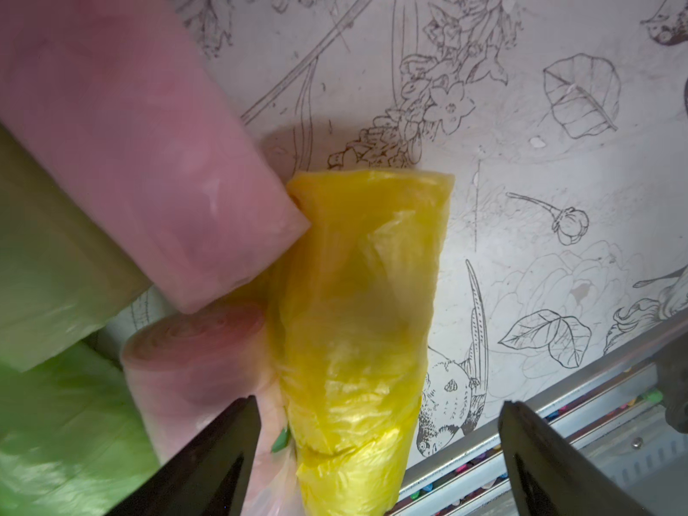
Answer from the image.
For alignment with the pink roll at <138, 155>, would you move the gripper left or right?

Left

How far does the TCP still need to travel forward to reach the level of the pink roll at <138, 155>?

About 0.015 meters

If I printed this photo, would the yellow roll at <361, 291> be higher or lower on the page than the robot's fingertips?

Higher

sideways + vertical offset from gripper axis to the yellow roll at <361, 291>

Left 0.007 meters, then up 0.034 meters

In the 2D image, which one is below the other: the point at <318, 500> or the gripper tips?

The point at <318, 500>

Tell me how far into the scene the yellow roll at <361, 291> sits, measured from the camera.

About 0.096 meters

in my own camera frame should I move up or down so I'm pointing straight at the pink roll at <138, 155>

Up

